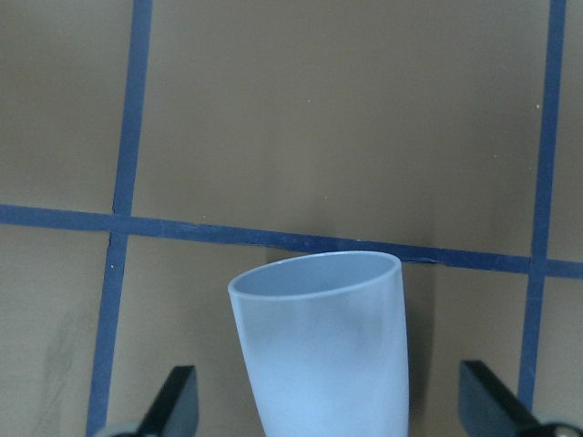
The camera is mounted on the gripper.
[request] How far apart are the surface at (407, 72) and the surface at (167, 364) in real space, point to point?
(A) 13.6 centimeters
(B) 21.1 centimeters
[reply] (B)
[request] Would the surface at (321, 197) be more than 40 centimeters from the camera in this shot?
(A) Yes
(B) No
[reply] (B)
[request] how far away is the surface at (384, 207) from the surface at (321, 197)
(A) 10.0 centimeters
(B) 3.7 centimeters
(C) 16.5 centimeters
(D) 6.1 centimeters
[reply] (B)
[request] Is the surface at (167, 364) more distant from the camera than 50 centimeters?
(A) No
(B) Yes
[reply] (A)
